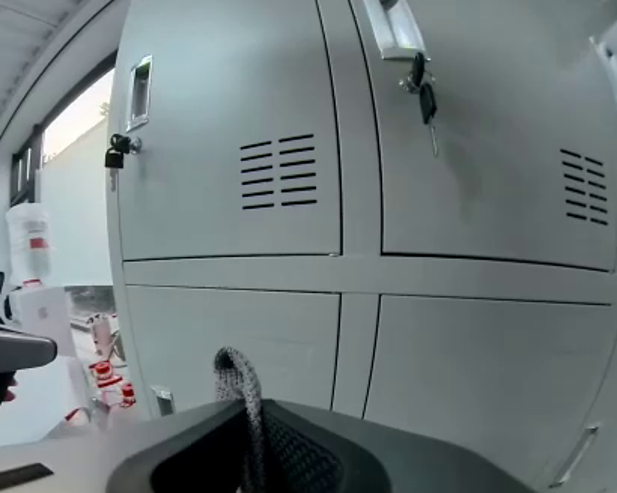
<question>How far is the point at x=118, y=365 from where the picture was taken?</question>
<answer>Depth: 74.5 cm.</answer>
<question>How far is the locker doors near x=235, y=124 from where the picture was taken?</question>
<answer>Depth: 19.9 cm.</answer>
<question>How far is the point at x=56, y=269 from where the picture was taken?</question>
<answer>Depth: 82.8 cm.</answer>
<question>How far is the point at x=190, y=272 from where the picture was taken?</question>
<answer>Depth: 20.9 cm.</answer>
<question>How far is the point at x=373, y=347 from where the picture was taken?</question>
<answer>Depth: 18.0 cm.</answer>
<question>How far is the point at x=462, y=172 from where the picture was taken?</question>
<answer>Depth: 16.8 cm.</answer>
